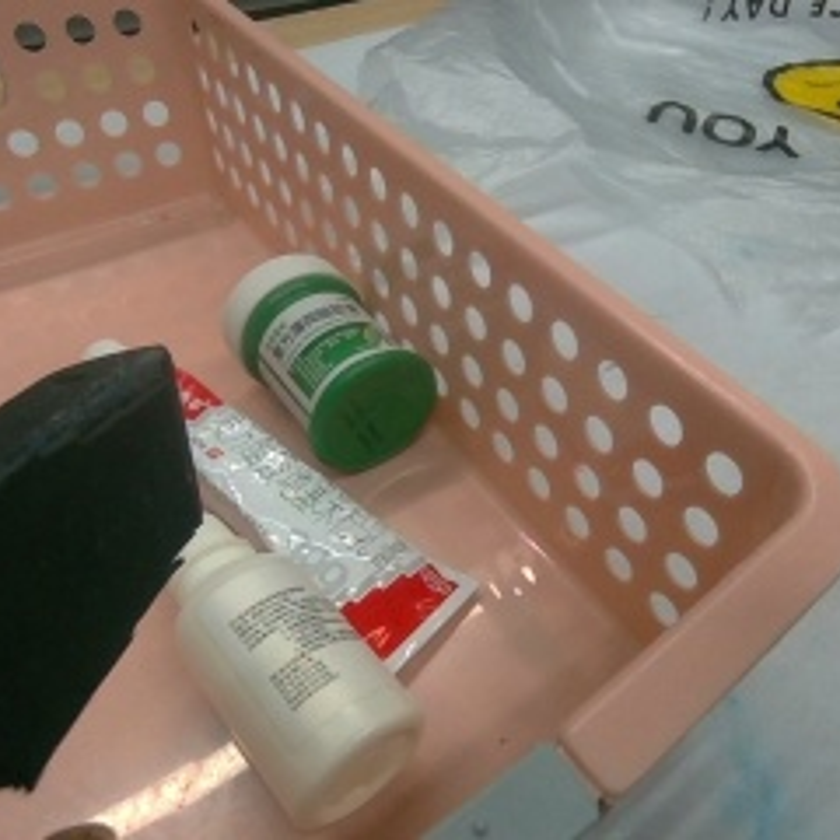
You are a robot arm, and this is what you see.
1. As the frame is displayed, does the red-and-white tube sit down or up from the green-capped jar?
down
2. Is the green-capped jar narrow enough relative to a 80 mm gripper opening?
Yes
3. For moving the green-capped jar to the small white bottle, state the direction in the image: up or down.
down
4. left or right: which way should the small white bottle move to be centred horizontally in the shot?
right
